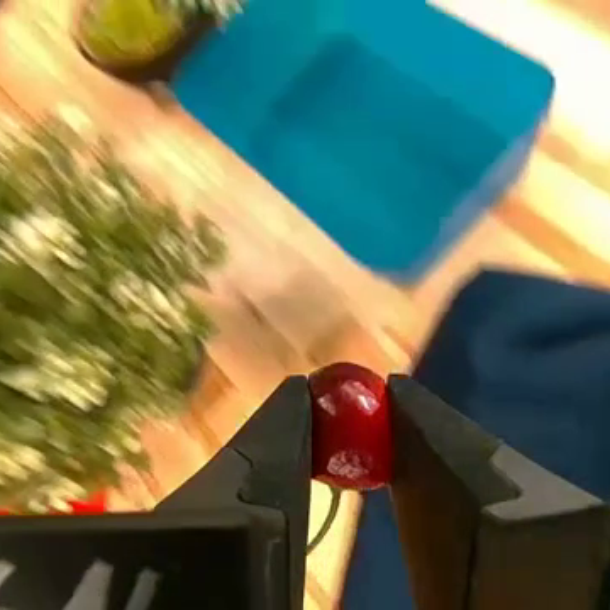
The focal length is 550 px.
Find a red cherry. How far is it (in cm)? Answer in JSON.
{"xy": [351, 422], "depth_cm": 9.2}
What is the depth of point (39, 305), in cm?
19.2
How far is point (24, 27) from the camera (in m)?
0.496
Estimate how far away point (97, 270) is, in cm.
19.9
